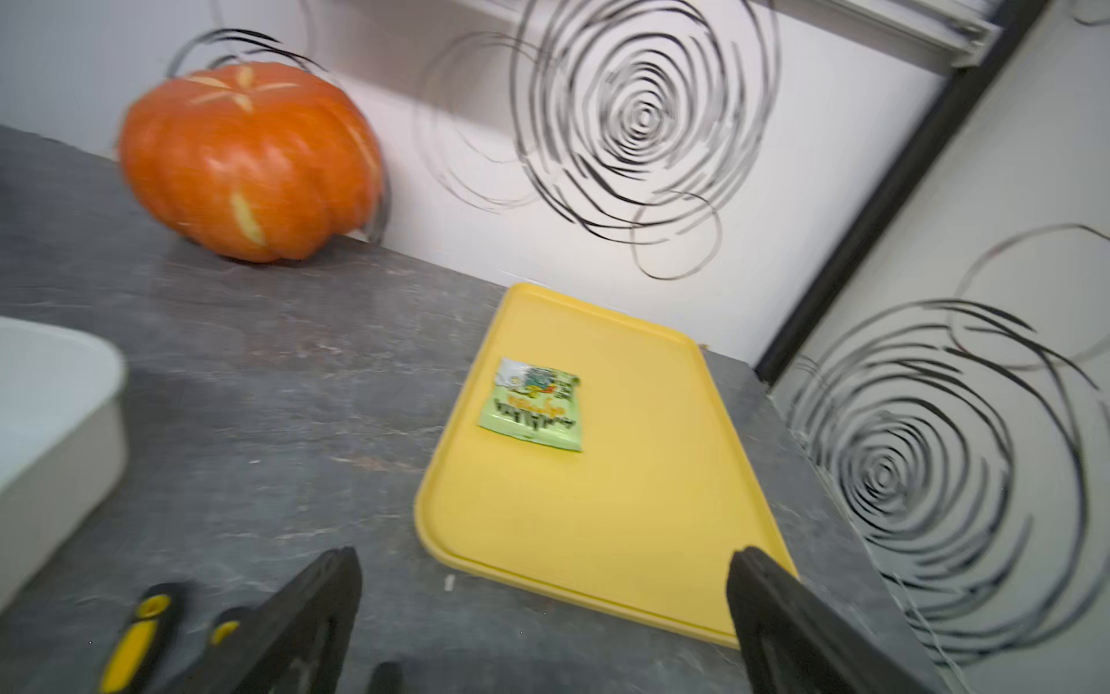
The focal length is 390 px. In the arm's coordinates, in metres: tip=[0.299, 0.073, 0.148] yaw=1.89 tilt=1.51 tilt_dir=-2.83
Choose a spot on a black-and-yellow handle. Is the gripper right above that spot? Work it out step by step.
Black-and-yellow handle: pixel (156, 615)
Going straight down, the gripper lands: below the picture
Error right in the picture ≈ -0.143 m
Error up in the picture ≈ 0.028 m
Picture right, in the arm's axes = (cos(yaw), sin(yaw)) = (cos(1.89), sin(1.89)) = (-0.314, 0.949)
Picture up, in the arm's axes = (-sin(yaw), cos(yaw)) = (-0.949, -0.314)
Move = error right × picture right + error up × picture up = -0.143 × (-0.314, 0.949) + 0.028 × (-0.949, -0.314) = (0.018, -0.144) m
New position = tip + move = (0.299, 0.073) + (0.018, -0.144) = (0.317, -0.071) m
Length of the move = √(0.018² + (-0.144)²) = 0.145 m
Lined up (within 0.02 m)? 0.145 ≥ 0.02, so no
